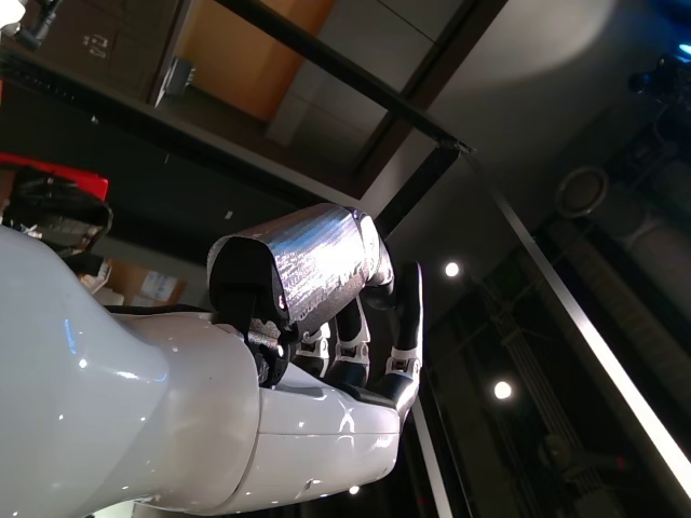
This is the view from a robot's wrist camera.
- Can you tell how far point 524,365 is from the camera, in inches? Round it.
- Its depth is about 132 inches.
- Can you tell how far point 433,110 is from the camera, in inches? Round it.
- Its depth is about 106 inches.
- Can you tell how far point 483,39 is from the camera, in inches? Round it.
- Its depth is about 95 inches.
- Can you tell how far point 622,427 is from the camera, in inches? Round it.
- Its depth is about 104 inches.
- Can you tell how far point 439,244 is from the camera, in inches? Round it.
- Its depth is about 143 inches.
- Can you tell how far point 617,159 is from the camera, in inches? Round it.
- Its depth is about 122 inches.
